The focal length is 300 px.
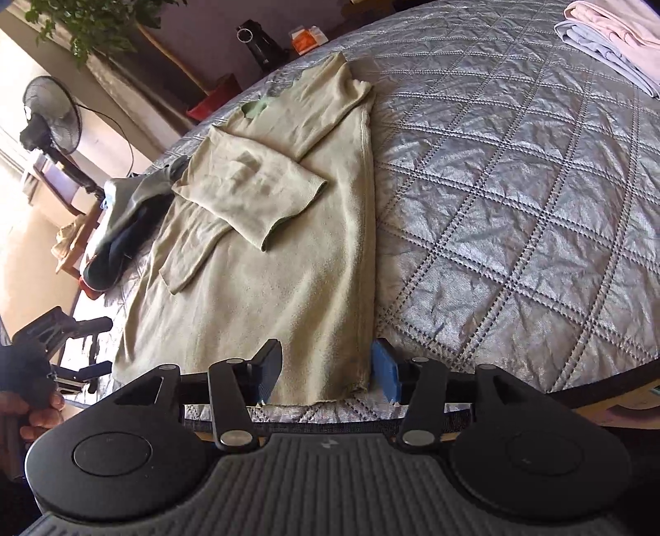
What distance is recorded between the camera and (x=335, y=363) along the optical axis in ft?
0.579

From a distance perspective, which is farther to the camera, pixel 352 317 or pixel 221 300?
pixel 221 300

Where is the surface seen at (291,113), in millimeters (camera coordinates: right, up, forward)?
(-50, 217, 369)

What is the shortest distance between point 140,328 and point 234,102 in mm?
517

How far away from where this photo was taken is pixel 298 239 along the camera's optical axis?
0.812ft

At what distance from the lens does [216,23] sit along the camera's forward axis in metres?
1.029

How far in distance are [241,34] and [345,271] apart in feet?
4.228

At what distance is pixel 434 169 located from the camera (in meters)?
0.213

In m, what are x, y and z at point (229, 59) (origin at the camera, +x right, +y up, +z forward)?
(-0.500, 1.091, 1.210)

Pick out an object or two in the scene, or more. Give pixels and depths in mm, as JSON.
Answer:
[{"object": "quilted silver bed", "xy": [516, 206], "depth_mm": 166}]

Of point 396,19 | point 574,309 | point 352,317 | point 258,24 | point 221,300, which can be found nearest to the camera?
point 574,309

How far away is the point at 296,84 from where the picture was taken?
0.420 m

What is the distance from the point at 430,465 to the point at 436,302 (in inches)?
5.05

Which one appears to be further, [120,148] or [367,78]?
[120,148]

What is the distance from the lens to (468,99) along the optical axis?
233 millimetres

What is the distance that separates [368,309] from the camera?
0.186 metres

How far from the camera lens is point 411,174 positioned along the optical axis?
0.225m

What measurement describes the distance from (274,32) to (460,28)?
4.028ft
